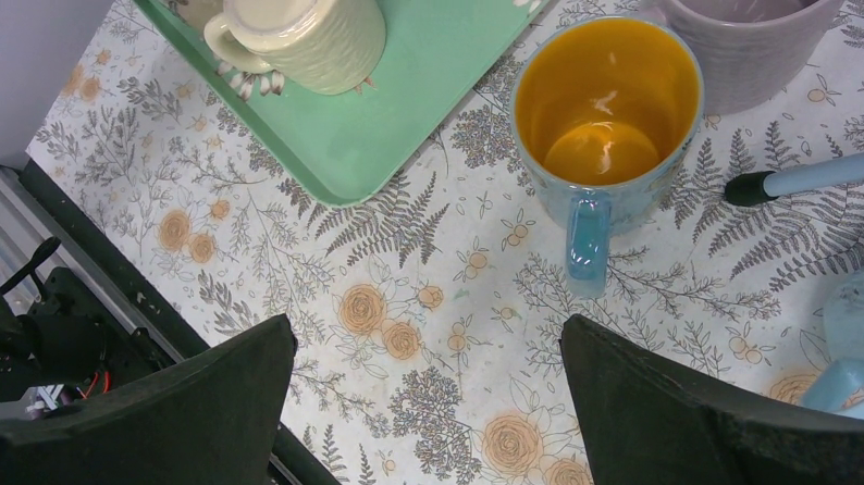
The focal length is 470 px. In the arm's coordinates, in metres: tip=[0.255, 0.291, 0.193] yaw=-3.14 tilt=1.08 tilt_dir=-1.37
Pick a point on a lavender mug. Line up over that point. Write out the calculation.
Lavender mug: at (752, 38)
Where the gripper would land: (523, 336)
Gap right in the picture ~ 0.130 m
Gap up in the picture ~ 0.142 m
Picture right, in the arm's axes = (cos(yaw), sin(yaw)) = (cos(-3.14), sin(-3.14)) = (-1.000, -0.002)
Picture up, in the arm's axes = (-sin(yaw), cos(yaw)) = (0.002, -1.000)
Move = gap right * picture right + gap up * picture up = 0.130 * (-1.000, -0.002) + 0.142 * (0.002, -1.000) = (-0.130, -0.142) m
New position = tip + move = (0.255, 0.291) + (-0.130, -0.142) = (0.125, 0.149) m
Length of the move = sqrt((-0.130)**2 + (-0.142)**2) = 0.193 m
Already lined up (within 0.02 m)? 0.193 >= 0.02, so no
